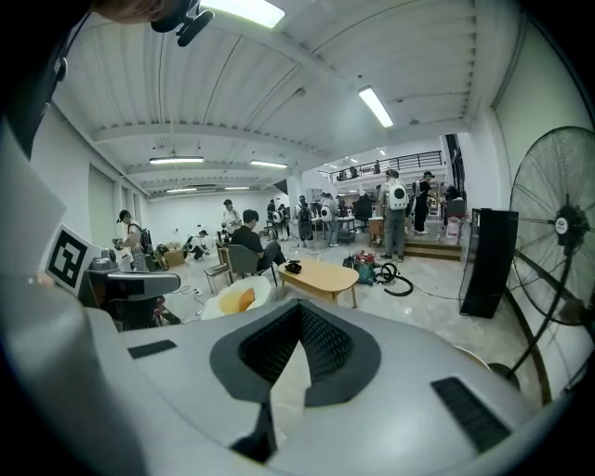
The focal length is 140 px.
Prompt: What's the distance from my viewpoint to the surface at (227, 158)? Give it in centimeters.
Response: 370 centimeters

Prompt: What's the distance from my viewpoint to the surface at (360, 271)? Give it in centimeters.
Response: 197 centimeters

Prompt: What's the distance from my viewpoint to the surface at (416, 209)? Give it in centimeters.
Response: 311 centimeters

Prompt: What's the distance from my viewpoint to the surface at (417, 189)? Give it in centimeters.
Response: 298 centimeters

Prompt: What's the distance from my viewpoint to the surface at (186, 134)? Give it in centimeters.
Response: 181 centimeters

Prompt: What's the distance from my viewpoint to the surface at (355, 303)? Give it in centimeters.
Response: 151 centimeters

